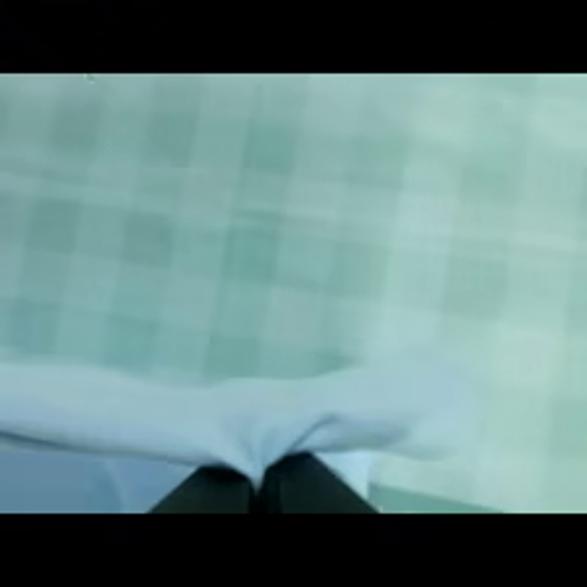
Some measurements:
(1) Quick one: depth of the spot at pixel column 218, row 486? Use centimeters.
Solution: ~14.4 cm
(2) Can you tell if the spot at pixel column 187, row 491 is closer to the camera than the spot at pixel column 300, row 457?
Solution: yes
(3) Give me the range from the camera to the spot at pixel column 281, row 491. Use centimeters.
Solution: ~15.5 cm
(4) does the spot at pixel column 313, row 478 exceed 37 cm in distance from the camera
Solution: no
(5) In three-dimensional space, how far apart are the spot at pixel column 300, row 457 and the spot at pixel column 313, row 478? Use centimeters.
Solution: ~1.6 cm
